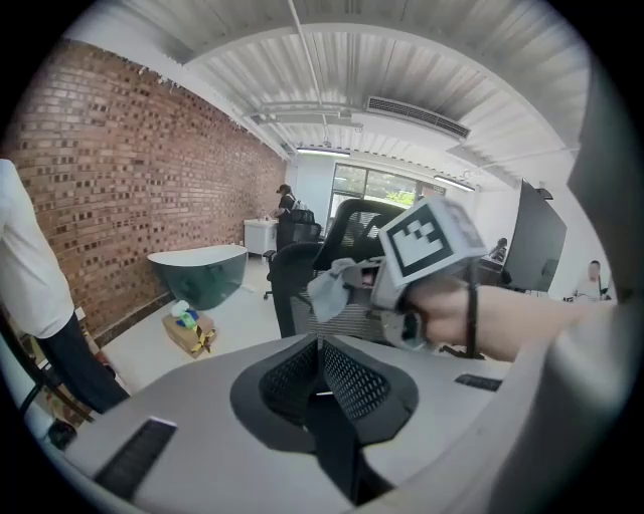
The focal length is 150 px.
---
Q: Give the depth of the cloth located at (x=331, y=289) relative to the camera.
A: 25.6 centimetres
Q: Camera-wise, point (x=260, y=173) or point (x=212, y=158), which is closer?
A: Point (x=212, y=158)
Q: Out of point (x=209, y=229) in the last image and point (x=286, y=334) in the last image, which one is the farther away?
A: Point (x=209, y=229) in the last image
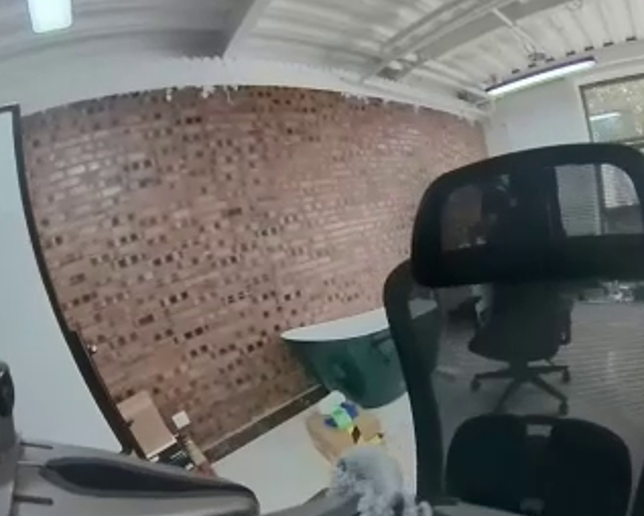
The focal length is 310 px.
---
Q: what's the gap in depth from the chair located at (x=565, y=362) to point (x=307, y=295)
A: 195.2 centimetres
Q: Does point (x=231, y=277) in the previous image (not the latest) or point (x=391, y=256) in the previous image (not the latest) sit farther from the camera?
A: Point (x=231, y=277) in the previous image (not the latest)
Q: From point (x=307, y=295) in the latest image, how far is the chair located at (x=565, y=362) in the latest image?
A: 200.5 centimetres
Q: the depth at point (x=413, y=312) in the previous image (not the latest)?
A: 14.0 centimetres
